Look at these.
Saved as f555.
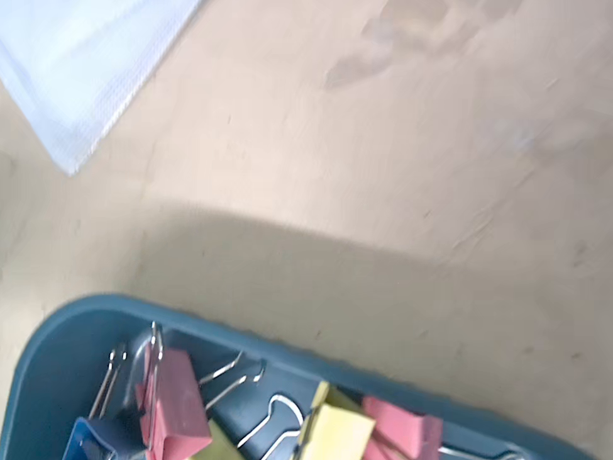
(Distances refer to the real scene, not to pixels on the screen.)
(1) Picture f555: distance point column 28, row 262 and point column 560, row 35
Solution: About 12.1 inches.
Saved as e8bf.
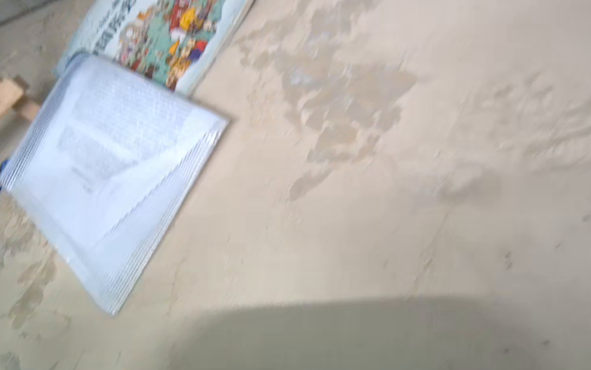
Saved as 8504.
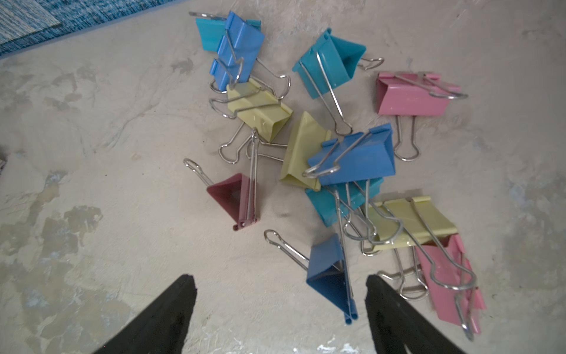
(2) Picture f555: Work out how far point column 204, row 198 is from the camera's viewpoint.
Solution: About 9.2 inches.
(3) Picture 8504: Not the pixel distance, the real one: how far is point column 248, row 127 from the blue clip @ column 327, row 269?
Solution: About 5.2 inches.
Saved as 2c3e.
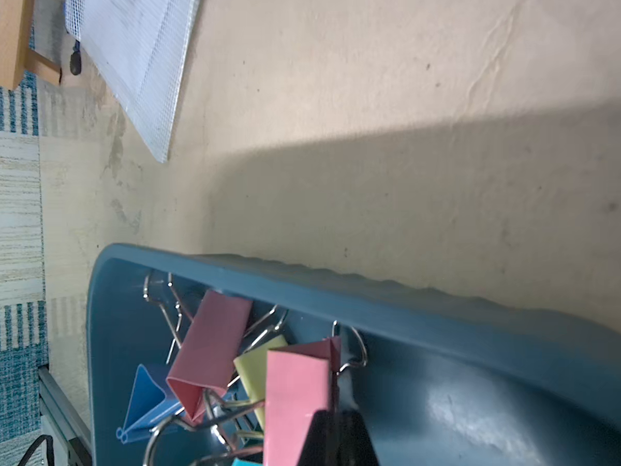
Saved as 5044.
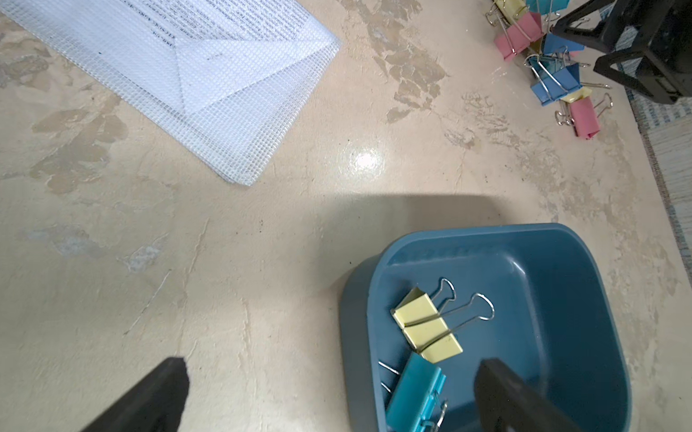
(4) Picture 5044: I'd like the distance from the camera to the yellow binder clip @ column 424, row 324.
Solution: About 9.8 inches.
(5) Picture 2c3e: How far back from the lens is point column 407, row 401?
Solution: About 5.0 inches.
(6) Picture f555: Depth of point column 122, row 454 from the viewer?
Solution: About 7.2 inches.
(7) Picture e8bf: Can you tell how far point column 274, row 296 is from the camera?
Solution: About 10.3 inches.
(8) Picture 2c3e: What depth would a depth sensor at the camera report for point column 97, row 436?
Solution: About 7.5 inches.
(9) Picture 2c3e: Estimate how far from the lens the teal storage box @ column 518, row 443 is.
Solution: About 4.0 inches.
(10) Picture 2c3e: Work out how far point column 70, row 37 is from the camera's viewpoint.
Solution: About 17.1 inches.
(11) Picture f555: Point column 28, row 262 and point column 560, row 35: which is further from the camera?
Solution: Point column 28, row 262.
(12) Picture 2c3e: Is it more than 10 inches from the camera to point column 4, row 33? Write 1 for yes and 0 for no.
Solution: 1
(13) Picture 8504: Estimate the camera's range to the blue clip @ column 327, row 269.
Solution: About 4.6 inches.
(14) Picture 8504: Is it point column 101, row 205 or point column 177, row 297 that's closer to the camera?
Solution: Point column 177, row 297.
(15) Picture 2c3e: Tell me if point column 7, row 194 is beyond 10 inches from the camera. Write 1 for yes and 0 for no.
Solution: 1
